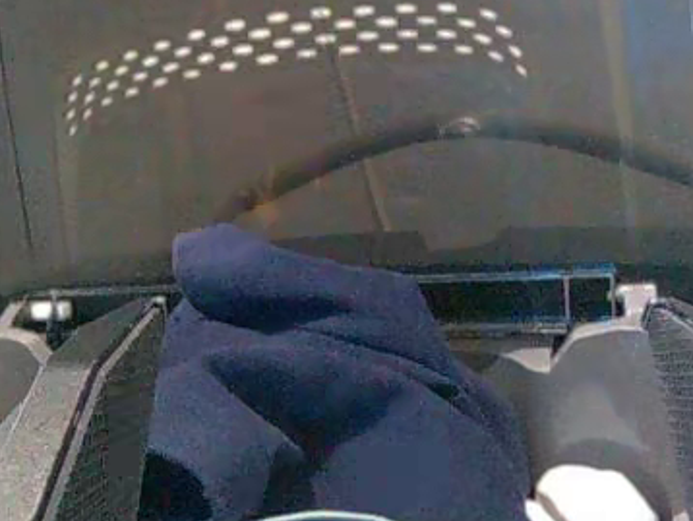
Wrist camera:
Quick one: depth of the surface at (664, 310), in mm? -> about 110mm
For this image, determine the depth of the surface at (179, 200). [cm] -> about 46.5cm
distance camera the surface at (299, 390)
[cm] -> about 26.7cm
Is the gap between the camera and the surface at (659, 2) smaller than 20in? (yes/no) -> yes
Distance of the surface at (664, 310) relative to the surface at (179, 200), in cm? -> about 38.6cm
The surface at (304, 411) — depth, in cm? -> about 26.6cm
